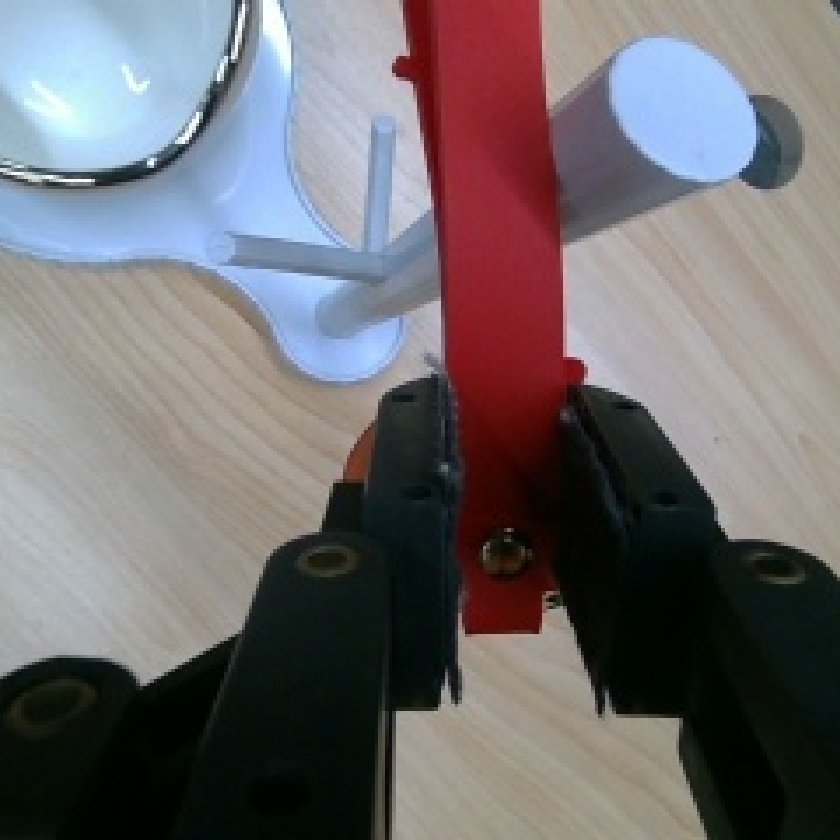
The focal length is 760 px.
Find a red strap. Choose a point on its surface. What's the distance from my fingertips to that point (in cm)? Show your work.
Where the fingertips would meet: pixel (503, 464), depth ≈ 11.2 cm
Red strap: pixel (498, 264), depth ≈ 8.3 cm
Forward = object depth - fingertip depth = 8.3 - 11.2 = -2.9 cm
Right of the fingertips ≈ -0.3 cm
Down from the fingertips ≈ -2.3 cm
Total distance = sqrt(forward^2 + right^2 + down^2) = sqrt((-2.9)^2 + (-0.3)^2 + (-2.3)^2) = 3.7 cm
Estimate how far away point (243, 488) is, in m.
0.328
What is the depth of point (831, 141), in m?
0.401
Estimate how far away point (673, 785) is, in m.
0.389
